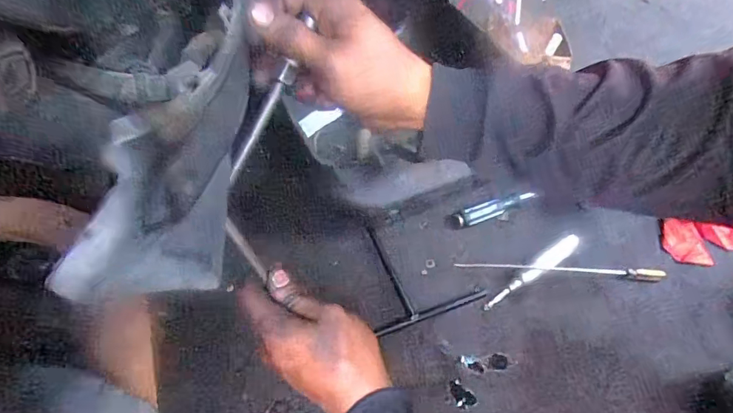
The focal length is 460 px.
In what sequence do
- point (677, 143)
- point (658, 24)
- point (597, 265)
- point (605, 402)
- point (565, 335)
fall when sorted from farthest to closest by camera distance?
point (658, 24) → point (597, 265) → point (565, 335) → point (605, 402) → point (677, 143)

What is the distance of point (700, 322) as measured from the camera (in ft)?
1.91

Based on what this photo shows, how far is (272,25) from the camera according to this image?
306 mm

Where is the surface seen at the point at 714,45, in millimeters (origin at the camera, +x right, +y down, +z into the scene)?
(984, -456, 1294)

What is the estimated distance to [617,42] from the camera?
1187 mm

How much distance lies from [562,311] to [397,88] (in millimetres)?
436

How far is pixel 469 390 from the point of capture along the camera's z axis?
51.9cm

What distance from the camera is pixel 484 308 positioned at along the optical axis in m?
0.58

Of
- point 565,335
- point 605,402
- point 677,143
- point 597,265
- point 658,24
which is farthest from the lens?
point 658,24

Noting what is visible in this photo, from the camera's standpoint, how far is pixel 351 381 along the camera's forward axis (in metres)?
0.32

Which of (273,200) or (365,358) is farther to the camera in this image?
(273,200)

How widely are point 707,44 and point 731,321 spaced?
1.06 meters

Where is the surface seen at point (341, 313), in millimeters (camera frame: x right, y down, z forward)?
(-19, 81, 345)

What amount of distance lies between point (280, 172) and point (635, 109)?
36.7cm

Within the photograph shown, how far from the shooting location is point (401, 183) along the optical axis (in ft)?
1.90

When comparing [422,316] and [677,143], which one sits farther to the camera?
[422,316]

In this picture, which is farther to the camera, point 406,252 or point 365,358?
point 406,252

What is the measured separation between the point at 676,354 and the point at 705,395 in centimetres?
5.3

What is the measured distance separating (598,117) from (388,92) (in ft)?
0.46

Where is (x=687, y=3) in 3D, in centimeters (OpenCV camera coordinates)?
(85.8, -54.2, 122.2)

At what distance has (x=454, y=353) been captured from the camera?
0.55 m

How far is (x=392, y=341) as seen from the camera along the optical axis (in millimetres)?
547
